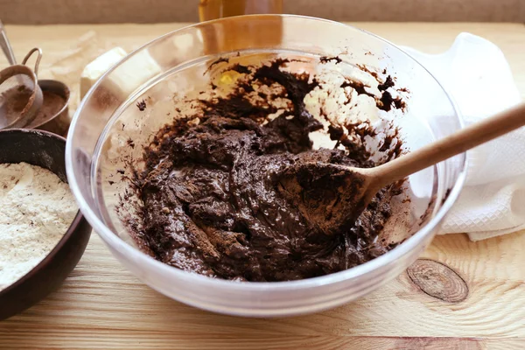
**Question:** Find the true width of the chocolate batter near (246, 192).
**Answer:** approx. 6.5 in

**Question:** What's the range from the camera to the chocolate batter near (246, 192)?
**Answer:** approx. 18.0 in

